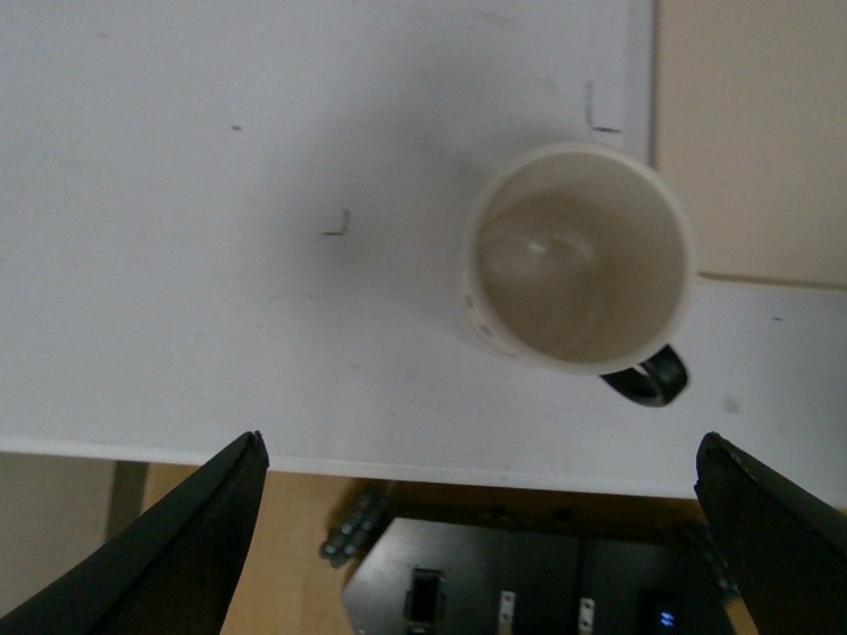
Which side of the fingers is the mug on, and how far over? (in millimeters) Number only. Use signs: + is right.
79
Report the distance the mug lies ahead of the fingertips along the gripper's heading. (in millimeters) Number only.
200
